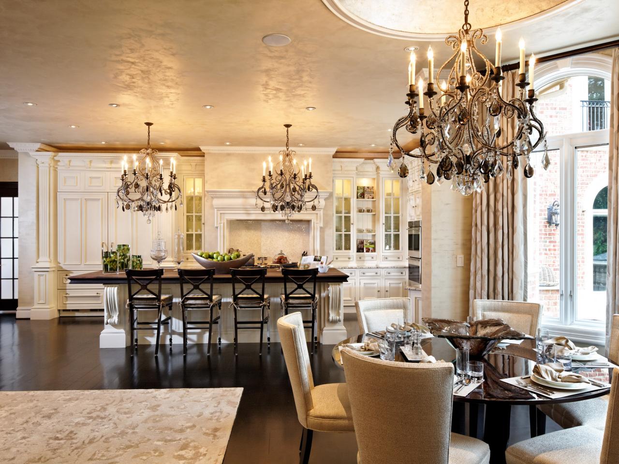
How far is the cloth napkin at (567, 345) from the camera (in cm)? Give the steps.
Edges: (542, 341), (597, 348)
Actual span ≈ 30.2 cm
Span in the image = sqrt((597 - 542)^2 + (348 - 341)^2) = 55 px
Focal length ≈ 440 px
Depth = focal length * actual span / span in the image = 440 * 30.2 / 55 = 241.6 cm
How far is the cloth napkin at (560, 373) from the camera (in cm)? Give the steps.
Edges: (533, 372), (587, 378)
Actual span ≈ 24.4 cm
Span in the image = sqrt((587 - 533)^2 + (378 - 372)^2) = 54 px
Depth = focal length * actual span / span in the image = 440 * 24.4 / 54 = 198.8 cm
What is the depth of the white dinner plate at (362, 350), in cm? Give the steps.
Edges: (345, 344), (378, 354)
Actual span ≈ 19.7 cm
Span in the image = sqrt((378 - 345)^2 + (354 - 344)^2) = 34 px
Depth = focal length * actual span / span in the image = 440 * 19.7 / 34 = 254.9 cm
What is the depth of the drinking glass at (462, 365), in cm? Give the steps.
Edges: (463, 347), (462, 379)
Actual span ≈ 15.0 cm
Span in the image = sqrt((463 - 462)^2 + (379 - 347)^2) = 32 px
Depth = focal length * actual span / span in the image = 440 * 15.0 / 32 = 206.2 cm
